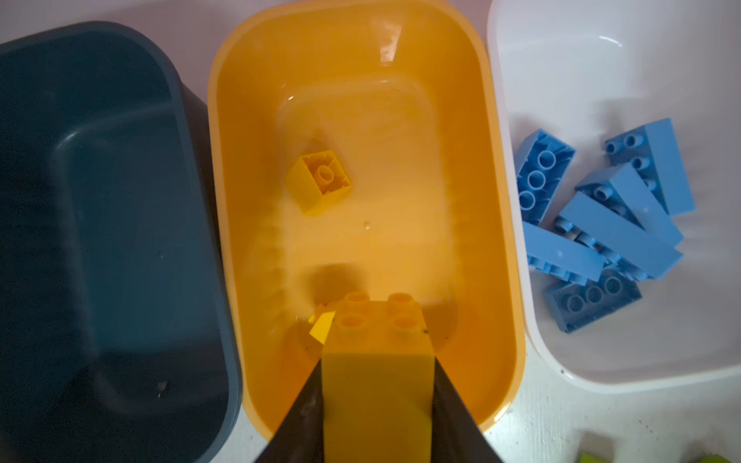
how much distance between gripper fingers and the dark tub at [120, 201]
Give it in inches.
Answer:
9.6
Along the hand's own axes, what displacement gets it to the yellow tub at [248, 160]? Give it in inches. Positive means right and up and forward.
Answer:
(-3.2, 1.8, 4.5)
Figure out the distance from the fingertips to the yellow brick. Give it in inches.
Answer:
1.0
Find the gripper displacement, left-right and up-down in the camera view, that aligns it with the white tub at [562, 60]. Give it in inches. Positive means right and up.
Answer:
(6.3, 4.2)
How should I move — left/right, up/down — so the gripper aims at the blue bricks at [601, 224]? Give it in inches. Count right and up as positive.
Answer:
(6.1, 0.5)
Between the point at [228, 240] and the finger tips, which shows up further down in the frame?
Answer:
the finger tips
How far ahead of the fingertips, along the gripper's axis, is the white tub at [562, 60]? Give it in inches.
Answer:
7.2
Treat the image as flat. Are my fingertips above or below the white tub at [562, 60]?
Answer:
below
